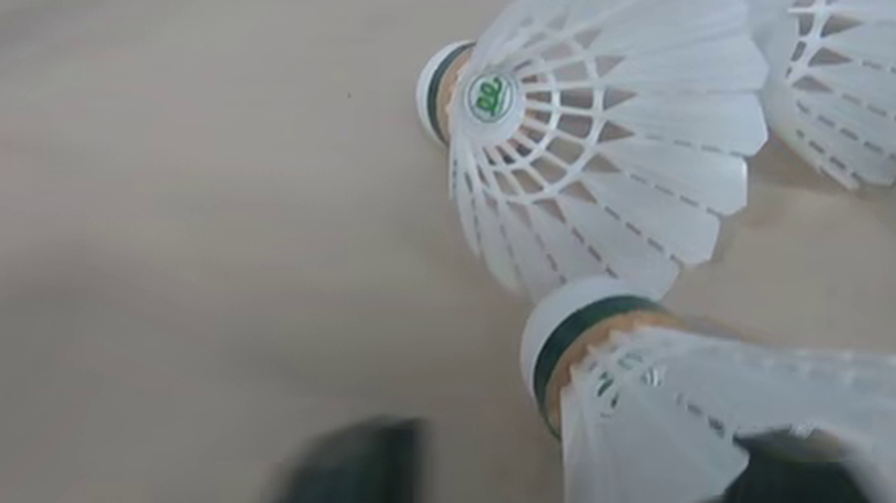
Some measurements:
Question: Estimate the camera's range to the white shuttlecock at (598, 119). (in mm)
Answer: 159

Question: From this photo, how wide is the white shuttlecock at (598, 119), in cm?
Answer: 6.7

